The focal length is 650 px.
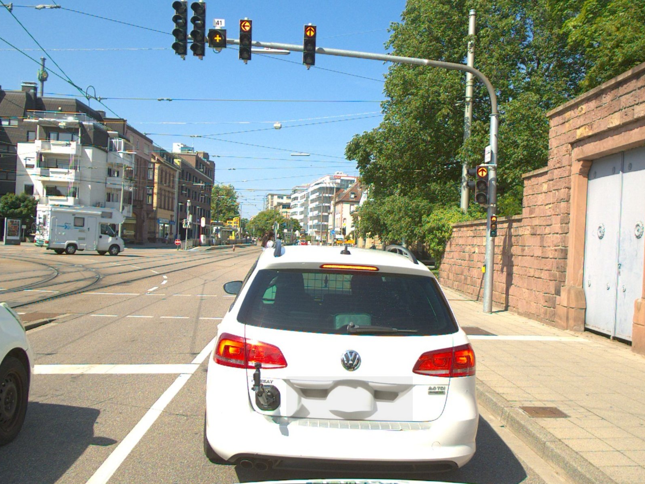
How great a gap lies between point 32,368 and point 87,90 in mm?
16098

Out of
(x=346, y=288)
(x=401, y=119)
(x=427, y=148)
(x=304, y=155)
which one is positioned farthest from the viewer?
(x=304, y=155)

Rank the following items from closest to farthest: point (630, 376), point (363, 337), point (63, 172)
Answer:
point (363, 337)
point (630, 376)
point (63, 172)

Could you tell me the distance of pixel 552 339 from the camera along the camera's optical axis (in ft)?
34.0

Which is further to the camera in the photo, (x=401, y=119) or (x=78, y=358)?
(x=401, y=119)

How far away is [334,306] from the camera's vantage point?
392 centimetres

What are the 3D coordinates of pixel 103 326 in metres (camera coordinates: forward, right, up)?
(10.70, -3.59, -1.32)

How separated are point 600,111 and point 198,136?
768 inches

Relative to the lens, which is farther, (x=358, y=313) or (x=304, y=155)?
(x=304, y=155)

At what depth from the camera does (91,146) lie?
6990 centimetres

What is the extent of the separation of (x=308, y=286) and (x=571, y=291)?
9035 mm

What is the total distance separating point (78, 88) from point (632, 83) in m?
14.3

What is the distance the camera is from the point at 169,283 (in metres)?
21.1

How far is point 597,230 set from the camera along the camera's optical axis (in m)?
11.3

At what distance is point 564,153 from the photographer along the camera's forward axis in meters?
12.1

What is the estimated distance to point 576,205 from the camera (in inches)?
457

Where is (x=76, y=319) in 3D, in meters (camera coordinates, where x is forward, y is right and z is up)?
(11.62, -4.38, -1.32)

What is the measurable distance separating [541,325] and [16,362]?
31.8 ft

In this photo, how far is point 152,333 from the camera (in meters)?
10.1

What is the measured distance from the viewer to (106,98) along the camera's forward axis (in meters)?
19.9

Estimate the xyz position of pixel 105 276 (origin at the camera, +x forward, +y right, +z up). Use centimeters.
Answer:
(2345, -780, -119)

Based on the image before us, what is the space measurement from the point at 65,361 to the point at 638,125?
845 cm

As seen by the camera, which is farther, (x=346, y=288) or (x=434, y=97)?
(x=434, y=97)
